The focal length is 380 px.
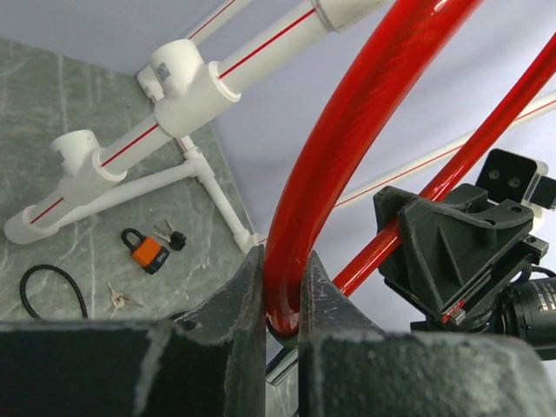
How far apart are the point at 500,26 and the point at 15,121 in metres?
0.793

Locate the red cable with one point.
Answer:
(328, 166)

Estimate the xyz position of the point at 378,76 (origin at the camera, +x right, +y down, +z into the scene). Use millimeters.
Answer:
(20, -26, 73)

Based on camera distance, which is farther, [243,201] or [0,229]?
[243,201]

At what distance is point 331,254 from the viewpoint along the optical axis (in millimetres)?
833

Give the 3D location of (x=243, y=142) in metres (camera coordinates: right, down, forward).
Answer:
(-0.081, -0.158, 0.916)

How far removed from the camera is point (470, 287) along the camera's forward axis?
0.761ft

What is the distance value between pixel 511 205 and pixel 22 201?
517 mm

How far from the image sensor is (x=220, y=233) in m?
0.753

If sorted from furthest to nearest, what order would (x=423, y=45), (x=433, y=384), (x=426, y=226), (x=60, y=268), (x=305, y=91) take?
1. (x=305, y=91)
2. (x=60, y=268)
3. (x=426, y=226)
4. (x=423, y=45)
5. (x=433, y=384)

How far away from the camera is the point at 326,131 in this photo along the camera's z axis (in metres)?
0.081

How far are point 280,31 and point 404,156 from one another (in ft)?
1.862

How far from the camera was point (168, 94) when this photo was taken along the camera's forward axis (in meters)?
0.289

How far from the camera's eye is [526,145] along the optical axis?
0.655 metres

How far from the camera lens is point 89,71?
65.0cm

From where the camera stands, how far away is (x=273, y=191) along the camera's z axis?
88.9 cm

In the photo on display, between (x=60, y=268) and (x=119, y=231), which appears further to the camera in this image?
(x=119, y=231)

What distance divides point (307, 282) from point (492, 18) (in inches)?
30.45
